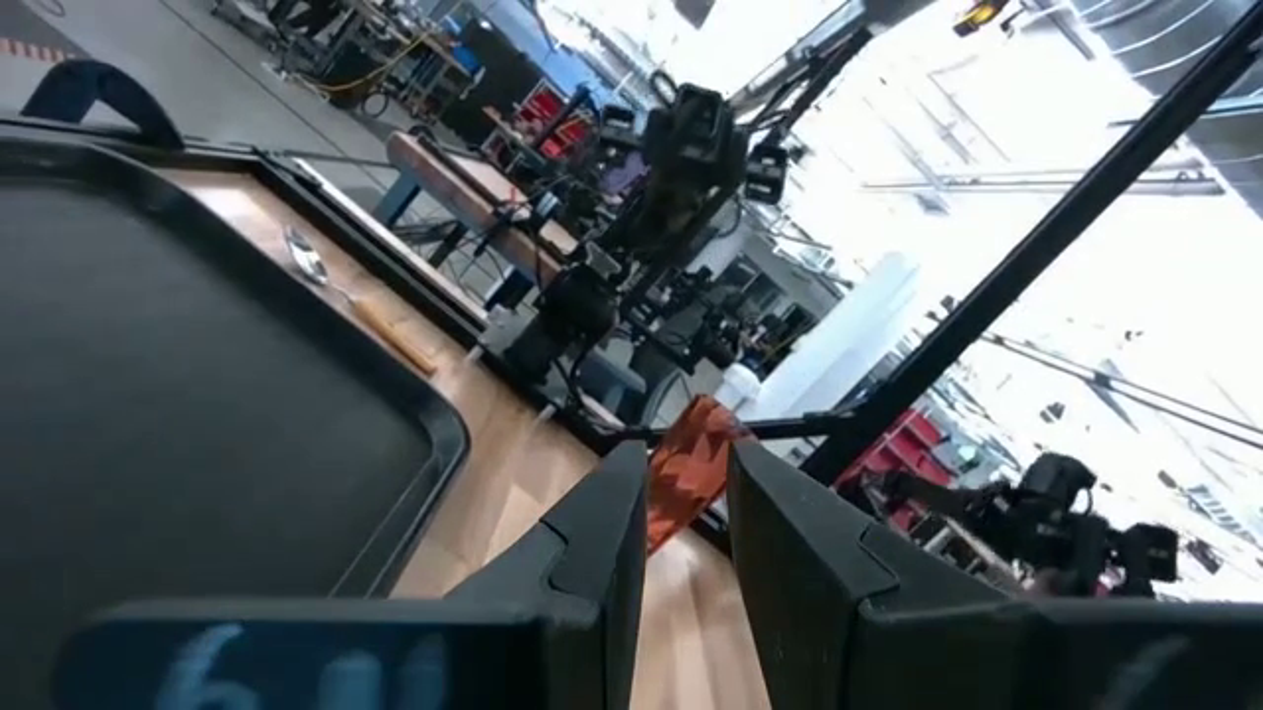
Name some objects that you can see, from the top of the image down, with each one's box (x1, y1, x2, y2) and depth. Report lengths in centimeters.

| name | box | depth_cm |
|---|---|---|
| blue chair | [20, 59, 186, 150] | 51.2 |
| black baking tray | [0, 138, 470, 708] | 34.6 |
| spoon with wooden handle | [284, 225, 438, 377] | 59.9 |

